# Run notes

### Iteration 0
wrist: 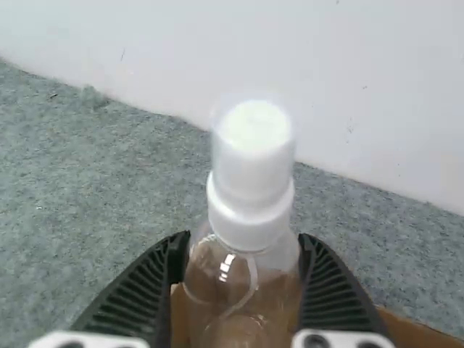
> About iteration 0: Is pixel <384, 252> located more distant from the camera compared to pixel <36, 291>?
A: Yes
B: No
A
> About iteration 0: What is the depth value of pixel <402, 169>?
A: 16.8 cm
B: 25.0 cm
B

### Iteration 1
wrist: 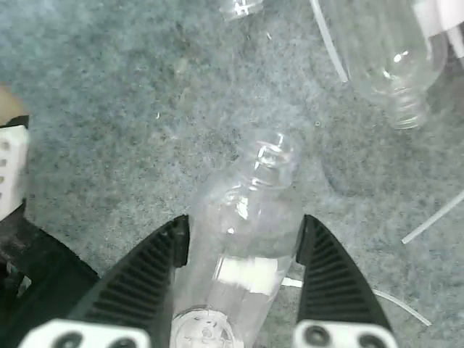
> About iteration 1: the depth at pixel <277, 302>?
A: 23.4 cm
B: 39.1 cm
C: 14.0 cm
A
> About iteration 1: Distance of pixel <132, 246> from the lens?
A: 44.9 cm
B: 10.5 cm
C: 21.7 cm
C
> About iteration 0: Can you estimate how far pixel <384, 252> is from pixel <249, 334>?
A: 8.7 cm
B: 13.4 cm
B
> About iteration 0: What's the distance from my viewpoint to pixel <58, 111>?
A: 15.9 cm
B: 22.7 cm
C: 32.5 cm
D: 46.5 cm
C
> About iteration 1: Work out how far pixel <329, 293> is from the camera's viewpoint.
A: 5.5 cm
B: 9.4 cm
B
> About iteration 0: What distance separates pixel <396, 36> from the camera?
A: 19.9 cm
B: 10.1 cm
A
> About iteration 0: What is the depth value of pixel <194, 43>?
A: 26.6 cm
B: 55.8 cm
A
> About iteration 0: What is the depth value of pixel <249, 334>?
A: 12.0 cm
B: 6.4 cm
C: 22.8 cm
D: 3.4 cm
A
